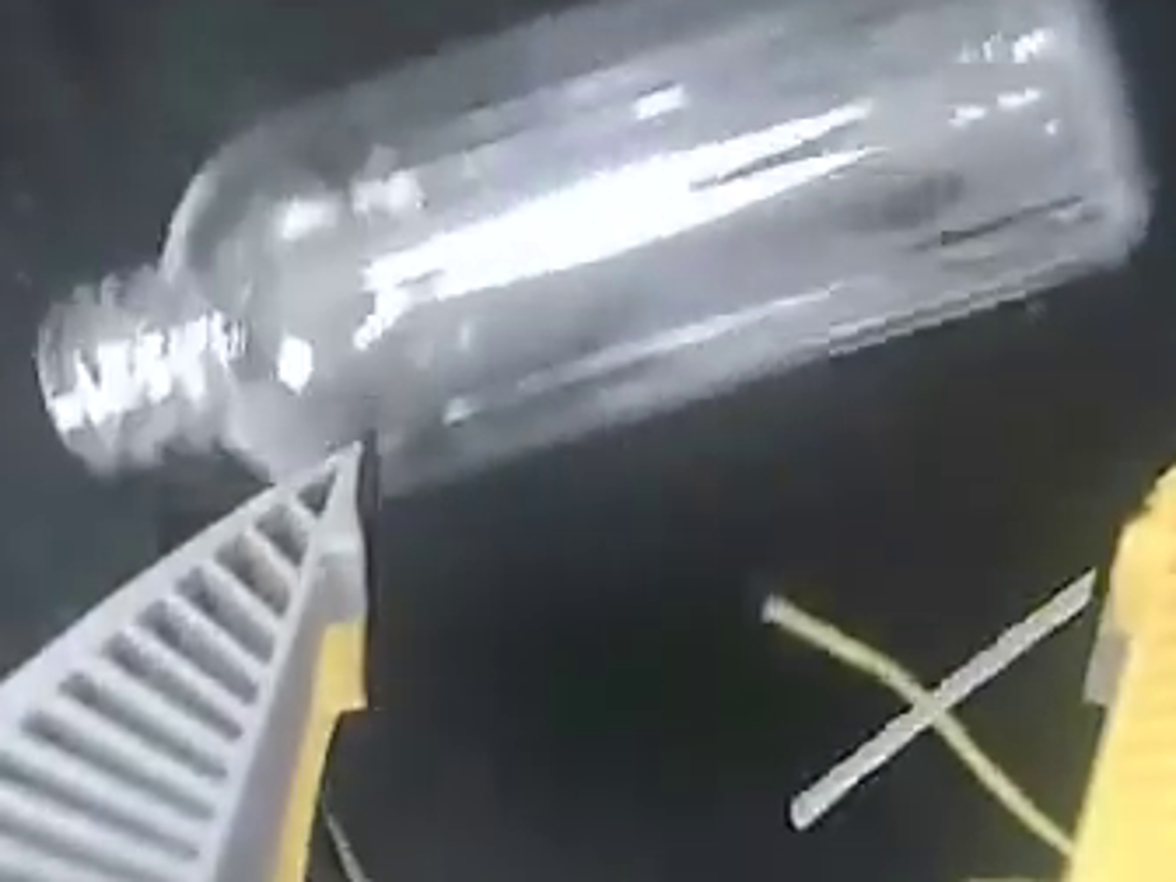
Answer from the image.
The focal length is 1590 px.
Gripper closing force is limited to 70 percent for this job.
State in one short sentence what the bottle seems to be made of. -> It seems to be made of clear plastic or glass.
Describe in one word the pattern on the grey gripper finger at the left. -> Ribbed
I'd like the distance from the camera to the uncapped bottle at (645,183). Measure in cm. A rough figure will do. Leave out the unit. -> 19
Longest side of the uncapped bottle at (645,183) — how long in cm? A rough figure will do. Leave out the unit. -> 14
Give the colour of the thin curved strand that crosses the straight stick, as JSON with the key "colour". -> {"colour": "yellow"}
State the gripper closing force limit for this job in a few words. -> 70 percent
